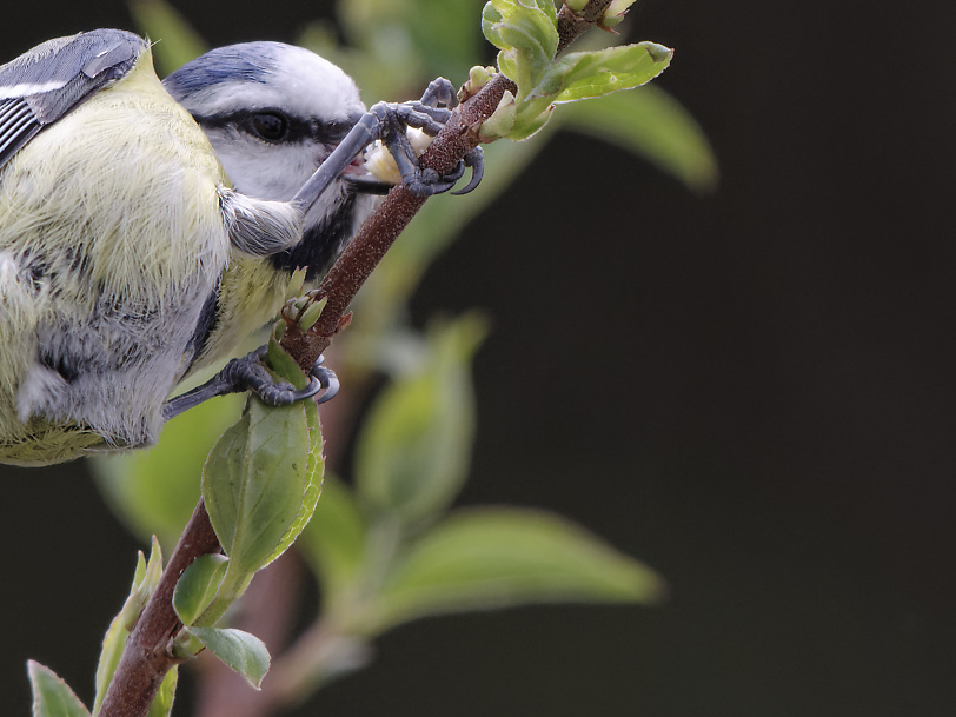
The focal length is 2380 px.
(1) the green leaf at (504, 566), width
Report lengths in millimetres. No need to be exact.
Solution: 11 mm wide.
